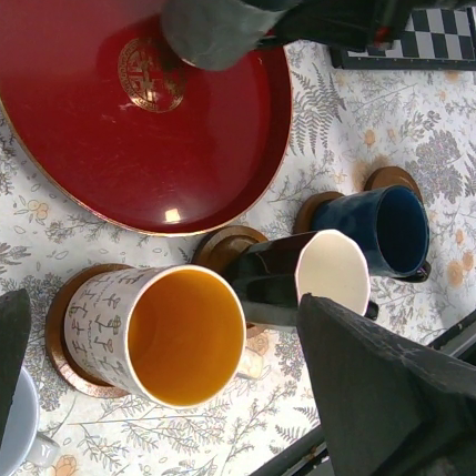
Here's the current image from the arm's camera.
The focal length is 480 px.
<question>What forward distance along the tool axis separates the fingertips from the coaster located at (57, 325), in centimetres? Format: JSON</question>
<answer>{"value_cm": 11.0}</answer>
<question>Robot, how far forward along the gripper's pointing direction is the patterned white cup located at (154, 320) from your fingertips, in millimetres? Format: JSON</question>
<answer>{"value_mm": 121}</answer>
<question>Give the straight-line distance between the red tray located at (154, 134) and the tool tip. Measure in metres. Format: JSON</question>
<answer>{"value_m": 0.307}</answer>
